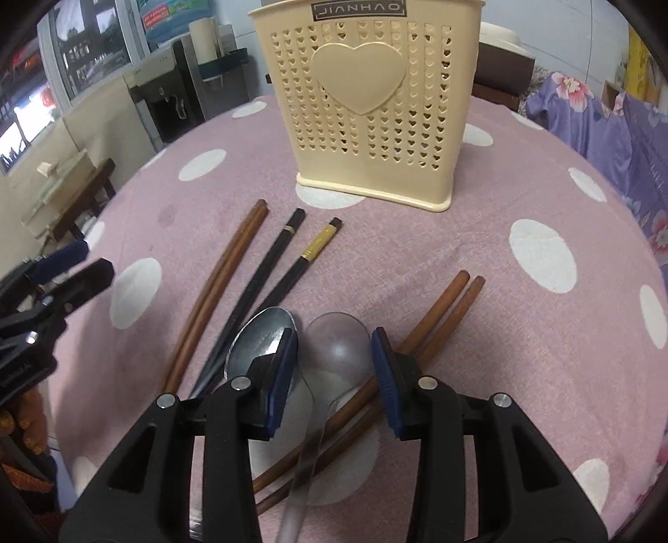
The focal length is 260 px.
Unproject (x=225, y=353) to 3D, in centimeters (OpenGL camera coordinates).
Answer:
(-6.1, -4.7, -13.0)

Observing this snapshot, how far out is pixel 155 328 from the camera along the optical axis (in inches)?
5.78

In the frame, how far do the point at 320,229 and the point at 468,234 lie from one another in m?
0.107

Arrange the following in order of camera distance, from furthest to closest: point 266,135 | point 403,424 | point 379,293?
point 266,135 > point 379,293 > point 403,424

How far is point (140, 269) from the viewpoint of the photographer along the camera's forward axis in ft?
0.601

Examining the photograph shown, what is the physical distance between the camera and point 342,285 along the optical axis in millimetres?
152

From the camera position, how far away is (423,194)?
0.577ft

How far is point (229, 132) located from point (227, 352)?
344 millimetres

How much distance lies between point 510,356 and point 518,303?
36 millimetres

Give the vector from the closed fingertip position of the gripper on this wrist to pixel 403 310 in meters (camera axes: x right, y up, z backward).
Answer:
(0.038, 0.014, -0.008)

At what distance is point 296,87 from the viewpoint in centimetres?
13.9

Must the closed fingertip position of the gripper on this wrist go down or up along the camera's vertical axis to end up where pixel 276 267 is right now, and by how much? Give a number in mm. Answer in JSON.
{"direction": "up", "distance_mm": 38}

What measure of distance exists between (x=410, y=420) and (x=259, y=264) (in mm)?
136

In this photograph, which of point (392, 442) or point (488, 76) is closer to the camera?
point (392, 442)

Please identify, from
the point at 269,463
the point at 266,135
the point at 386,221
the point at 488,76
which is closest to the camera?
the point at 269,463

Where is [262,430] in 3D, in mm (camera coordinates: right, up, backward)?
(-21, -46, -62)

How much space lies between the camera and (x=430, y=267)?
152mm

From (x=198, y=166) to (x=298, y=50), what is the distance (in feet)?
0.733

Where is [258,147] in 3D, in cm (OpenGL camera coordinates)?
(-9.1, 14.9, -27.9)

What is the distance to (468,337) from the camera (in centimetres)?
12.3

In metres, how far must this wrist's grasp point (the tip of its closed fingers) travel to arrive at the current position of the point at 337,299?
0.026

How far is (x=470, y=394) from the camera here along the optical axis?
10.5cm

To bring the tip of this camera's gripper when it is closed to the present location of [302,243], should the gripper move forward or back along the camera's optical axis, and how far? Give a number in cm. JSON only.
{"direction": "forward", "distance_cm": 4.6}

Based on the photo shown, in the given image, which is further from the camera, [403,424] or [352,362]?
[352,362]

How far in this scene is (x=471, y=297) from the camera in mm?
133

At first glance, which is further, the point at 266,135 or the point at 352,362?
the point at 266,135

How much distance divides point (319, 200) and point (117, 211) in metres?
0.297
